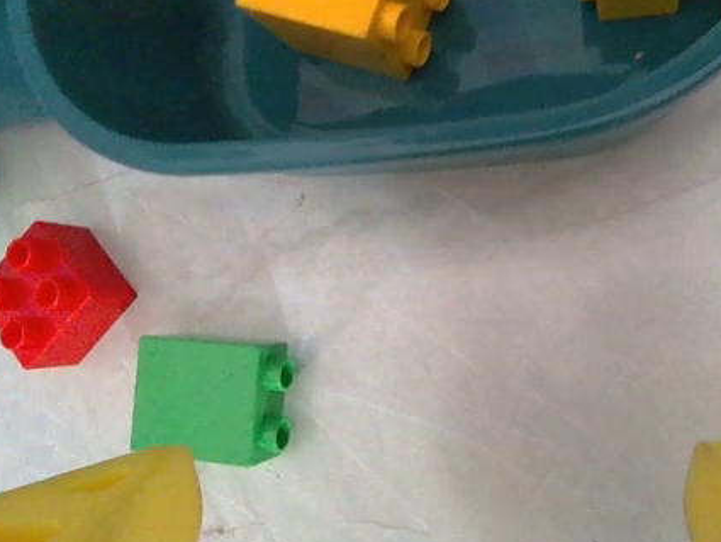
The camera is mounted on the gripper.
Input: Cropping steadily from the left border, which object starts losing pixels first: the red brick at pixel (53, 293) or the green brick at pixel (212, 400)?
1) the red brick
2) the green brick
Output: 1) the red brick
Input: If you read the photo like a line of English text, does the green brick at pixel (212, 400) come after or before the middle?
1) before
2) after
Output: 1) before
